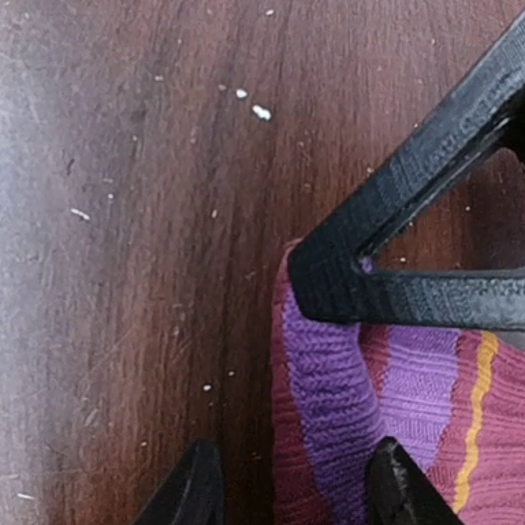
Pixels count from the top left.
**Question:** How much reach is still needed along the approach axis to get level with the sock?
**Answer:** 2.5 centimeters forward.

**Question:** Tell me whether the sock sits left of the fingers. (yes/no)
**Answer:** no

